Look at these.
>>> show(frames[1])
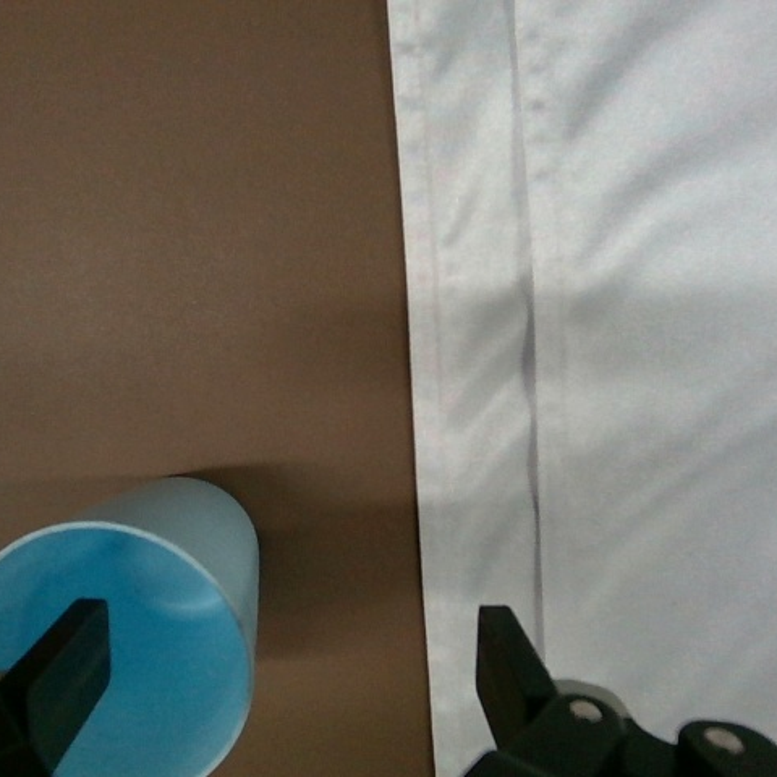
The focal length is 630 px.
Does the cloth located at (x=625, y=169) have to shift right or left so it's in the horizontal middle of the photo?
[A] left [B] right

[A]

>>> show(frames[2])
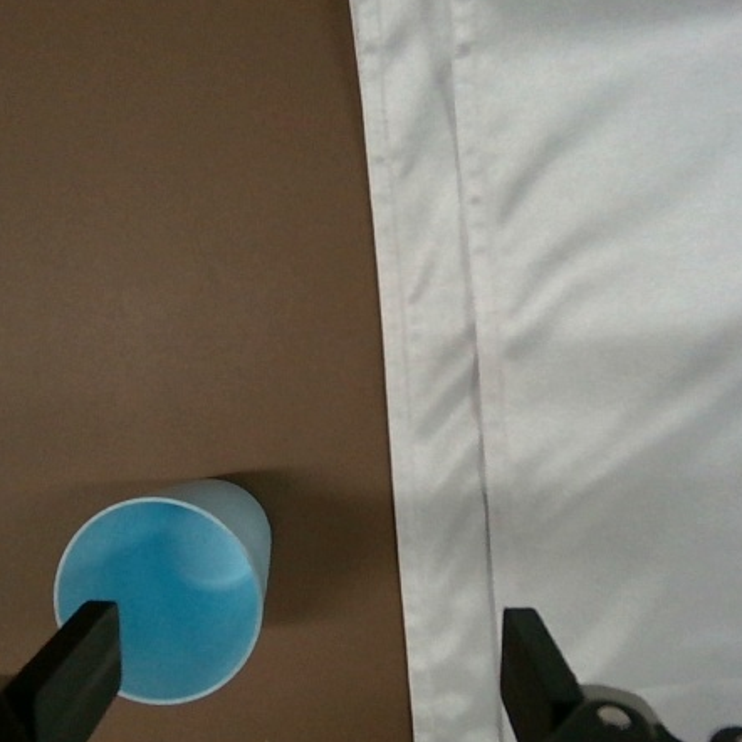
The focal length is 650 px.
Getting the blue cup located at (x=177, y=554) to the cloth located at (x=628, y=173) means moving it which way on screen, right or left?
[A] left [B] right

[B]

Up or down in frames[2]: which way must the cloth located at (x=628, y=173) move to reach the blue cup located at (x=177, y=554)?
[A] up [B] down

[B]

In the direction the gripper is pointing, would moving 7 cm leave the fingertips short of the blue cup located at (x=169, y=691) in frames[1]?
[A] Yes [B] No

[B]

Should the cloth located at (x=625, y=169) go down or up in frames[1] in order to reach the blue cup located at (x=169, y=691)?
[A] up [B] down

[B]

